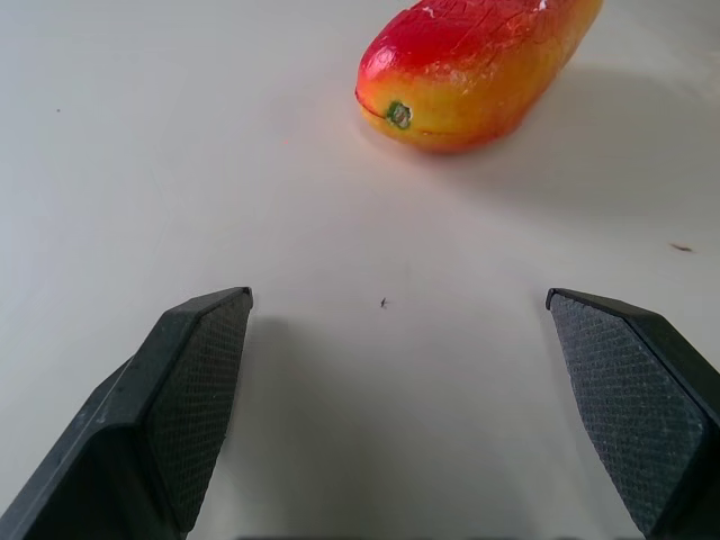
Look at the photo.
<question>Which object, the surface at (x=518, y=286) or the surface at (x=491, y=464), has more distance to the camera?</question>
<answer>The surface at (x=518, y=286)</answer>
<question>please estimate depth for the surface at (x=446, y=486)</question>
<answer>Roughly 8.6cm</answer>
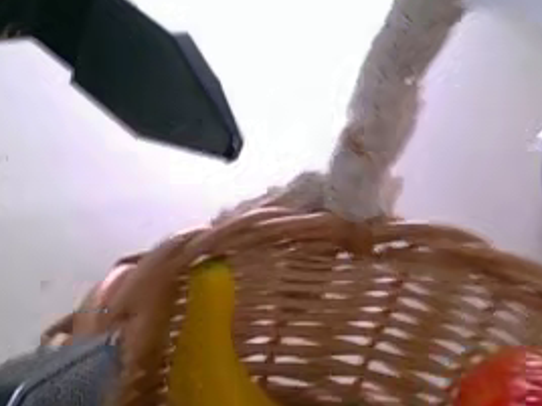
<question>Which object, the surface at (x=433, y=402) or the surface at (x=187, y=37), has more distance to the camera?</question>
<answer>The surface at (x=433, y=402)</answer>
<question>please estimate depth for the surface at (x=336, y=205)</question>
<answer>Roughly 24.6cm</answer>
